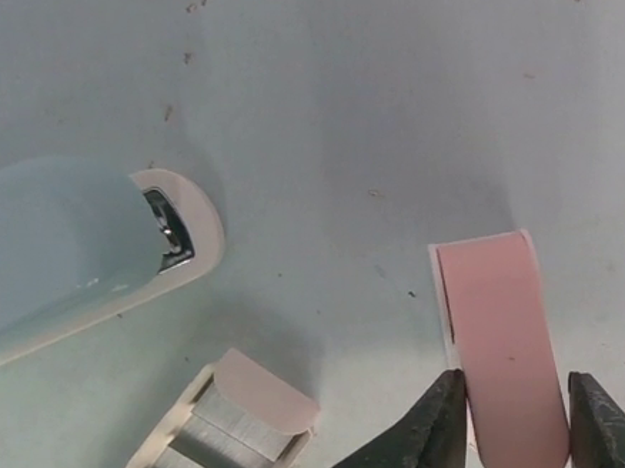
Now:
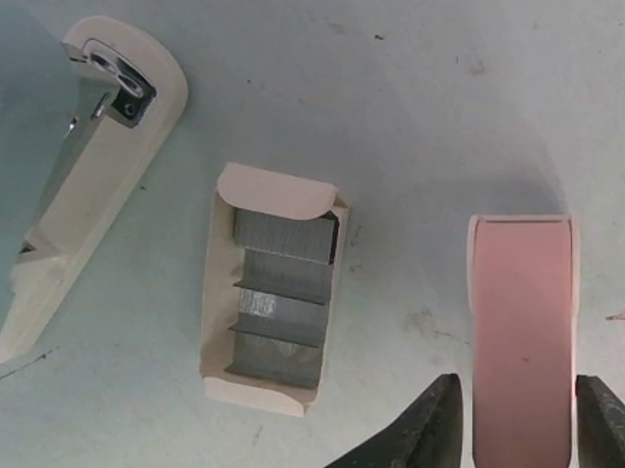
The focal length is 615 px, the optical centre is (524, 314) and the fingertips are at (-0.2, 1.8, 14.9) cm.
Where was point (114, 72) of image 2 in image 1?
[165, 223]
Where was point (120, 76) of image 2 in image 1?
[168, 229]
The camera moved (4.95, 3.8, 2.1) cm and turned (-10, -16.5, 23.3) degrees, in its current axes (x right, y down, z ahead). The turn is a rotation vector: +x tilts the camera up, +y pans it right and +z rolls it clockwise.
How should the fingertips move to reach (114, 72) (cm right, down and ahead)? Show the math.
In image 1: (165, 223)
Lens distortion: small
Corrected for the turn = (165, 223) rotated by (10, 16.5, -23.3) degrees = (339, 233)
Disparity in x = 339 - 114 = 225 px
Pixels from centre = 339 - 524 = -185 px
Depth = (focal length * move right - pixels from centre * move ahead) / disparity = (615 * 4.95 - (-185) * 2.1) / 225 = (3044.25 - (-388.5)) / 225 = 3432.75 / 225 = 15.3 cm
Right of the camera = (x - centre x) * depth / focal length = (114 - 524) * 15.3 / 615 = -10.2 cm
Down from the camera = (y - centre y) * depth / focal length = (72 - 314) * 15.3 / 615 = -6.0 cm
Offset = (right, down, depth) - fingertips = (-10.2, -6.0, 15.3) - (-0.2, 1.8, 14.9) = (-10.0, -7.8, 0.4) cm
Between the fingers? no
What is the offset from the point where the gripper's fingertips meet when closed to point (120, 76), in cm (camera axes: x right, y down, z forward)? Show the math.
In image 1: (168, 229)
Lens distortion: small
Corrected for the turn = (168, 229) rotated by (10, 16.5, -23.3) degrees = (343, 237)
Disparity in x = 343 - 120 = 223 px
Pixels from centre = 343 - 524 = -181 px
Depth = (focal length * move right - pixels from centre * move ahead) / disparity = (615 * 4.95 - (-181) * 2.1) / 223 = (3044.25 - (-380.1)) / 223 = 3424.35 / 223 = 15.4 cm
Right of the camera ≈ -10.3 cm
Down from the camera ≈ -6.0 cm
Offset = (right, down, depth) - fingertips = (-10.3, -6.0, 15.4) - (-0.2, 1.8, 14.9) = (-10.1, -7.8, 0.5) cm
Between the fingers? no
